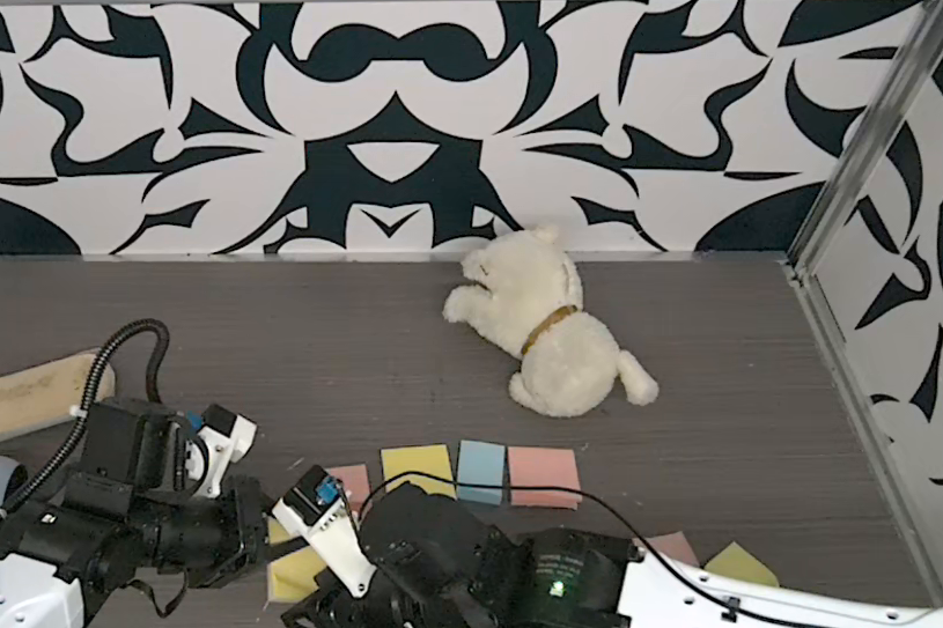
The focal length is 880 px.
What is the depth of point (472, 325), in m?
1.088
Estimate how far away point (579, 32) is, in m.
1.007
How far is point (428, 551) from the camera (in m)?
0.526
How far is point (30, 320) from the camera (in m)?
1.201
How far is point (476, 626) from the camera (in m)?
0.537
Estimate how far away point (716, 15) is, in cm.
99.5
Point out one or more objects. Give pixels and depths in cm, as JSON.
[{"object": "white plush dog toy", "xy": [523, 293], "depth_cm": 105.4}]
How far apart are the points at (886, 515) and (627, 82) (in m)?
0.583
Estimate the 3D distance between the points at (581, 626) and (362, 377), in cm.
61.1
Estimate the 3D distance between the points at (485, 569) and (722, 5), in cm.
76.0
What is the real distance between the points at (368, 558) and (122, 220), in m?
0.809
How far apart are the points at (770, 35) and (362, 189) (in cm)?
51.7
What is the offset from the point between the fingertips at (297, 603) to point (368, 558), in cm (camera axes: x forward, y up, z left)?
-17.7, 7.9, -5.5
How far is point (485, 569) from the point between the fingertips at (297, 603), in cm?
22.5
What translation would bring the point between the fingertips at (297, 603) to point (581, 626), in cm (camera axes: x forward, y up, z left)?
-20.5, 4.6, -17.9
